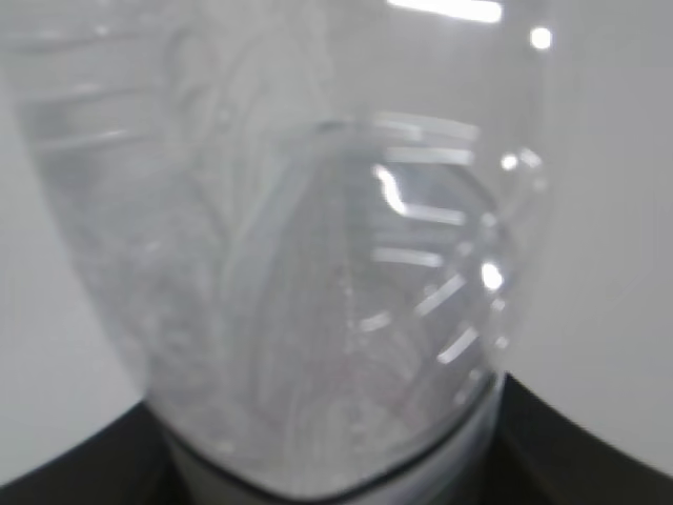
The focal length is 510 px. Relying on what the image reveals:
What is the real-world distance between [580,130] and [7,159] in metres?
0.358

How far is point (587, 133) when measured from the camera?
33.9 cm

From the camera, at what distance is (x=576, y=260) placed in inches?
11.97

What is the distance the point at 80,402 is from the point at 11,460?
52mm

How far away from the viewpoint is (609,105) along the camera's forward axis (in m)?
0.343

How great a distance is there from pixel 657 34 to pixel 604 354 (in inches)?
8.98

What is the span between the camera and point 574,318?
29.1 cm

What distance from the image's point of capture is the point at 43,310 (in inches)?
13.30

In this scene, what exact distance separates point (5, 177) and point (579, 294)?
343mm

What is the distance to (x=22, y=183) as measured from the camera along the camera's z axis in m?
0.324

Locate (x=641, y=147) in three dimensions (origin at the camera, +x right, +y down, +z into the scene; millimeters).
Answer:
(188, -53, 324)

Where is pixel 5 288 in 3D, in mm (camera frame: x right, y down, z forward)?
(-197, 33, 308)

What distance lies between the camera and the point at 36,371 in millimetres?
329

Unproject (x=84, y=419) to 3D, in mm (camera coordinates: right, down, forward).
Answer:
(-170, 124, 348)

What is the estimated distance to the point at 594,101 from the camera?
346 mm

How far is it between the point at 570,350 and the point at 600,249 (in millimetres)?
63

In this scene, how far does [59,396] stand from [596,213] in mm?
361

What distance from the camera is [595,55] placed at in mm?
359
